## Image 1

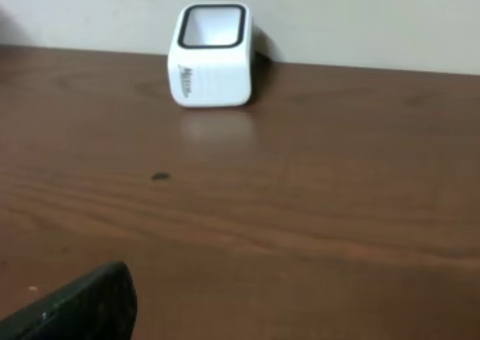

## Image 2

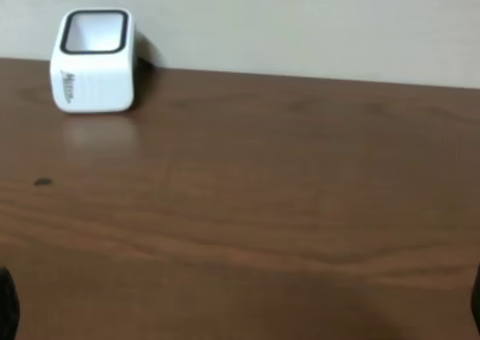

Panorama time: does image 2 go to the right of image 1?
yes
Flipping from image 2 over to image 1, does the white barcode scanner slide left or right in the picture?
right
